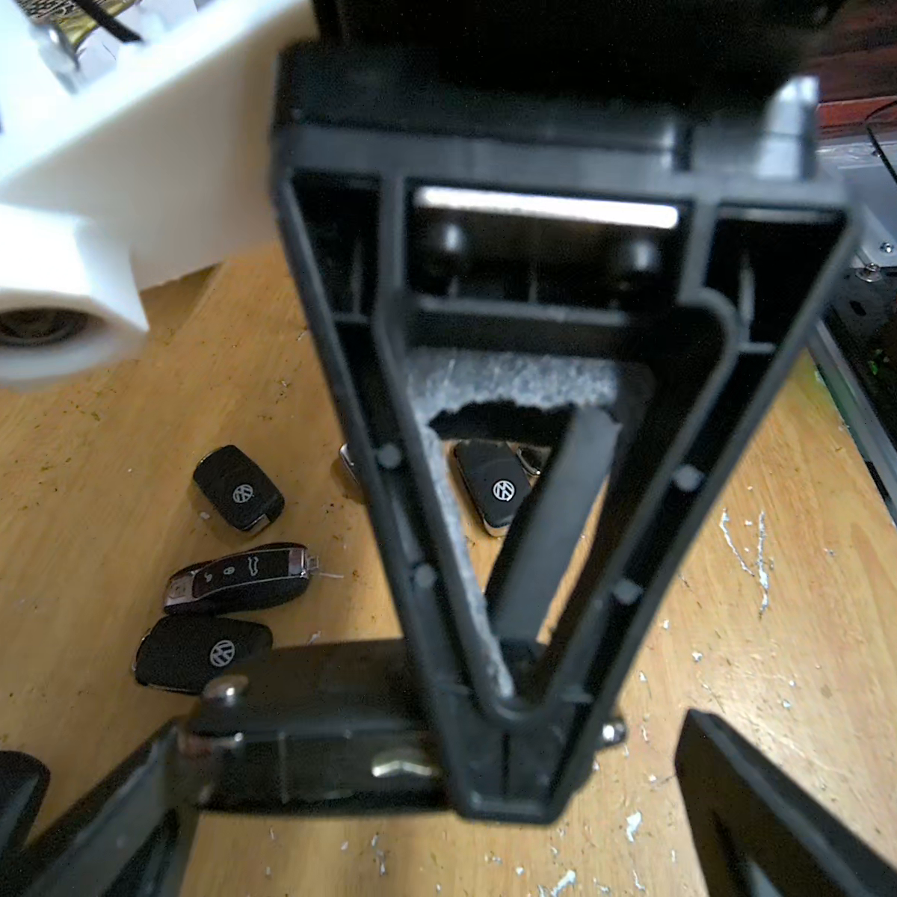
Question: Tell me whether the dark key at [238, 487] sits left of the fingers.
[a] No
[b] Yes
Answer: [b] Yes

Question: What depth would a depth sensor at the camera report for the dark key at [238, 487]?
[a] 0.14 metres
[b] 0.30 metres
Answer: [b] 0.30 metres

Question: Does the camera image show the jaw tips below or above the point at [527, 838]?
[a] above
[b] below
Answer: [a] above

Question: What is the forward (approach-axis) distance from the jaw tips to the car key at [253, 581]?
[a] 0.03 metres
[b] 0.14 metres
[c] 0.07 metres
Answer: [b] 0.14 metres

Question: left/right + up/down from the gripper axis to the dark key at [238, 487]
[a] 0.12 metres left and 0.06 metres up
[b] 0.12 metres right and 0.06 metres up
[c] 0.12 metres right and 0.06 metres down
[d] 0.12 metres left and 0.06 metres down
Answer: [d] 0.12 metres left and 0.06 metres down

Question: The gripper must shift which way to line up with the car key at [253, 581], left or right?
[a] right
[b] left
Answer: [b] left

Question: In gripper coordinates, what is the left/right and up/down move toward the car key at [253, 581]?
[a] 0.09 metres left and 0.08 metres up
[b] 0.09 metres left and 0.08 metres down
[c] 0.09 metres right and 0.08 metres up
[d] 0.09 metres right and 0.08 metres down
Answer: [b] 0.09 metres left and 0.08 metres down

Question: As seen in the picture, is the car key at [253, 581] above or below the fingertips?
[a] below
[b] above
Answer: [b] above

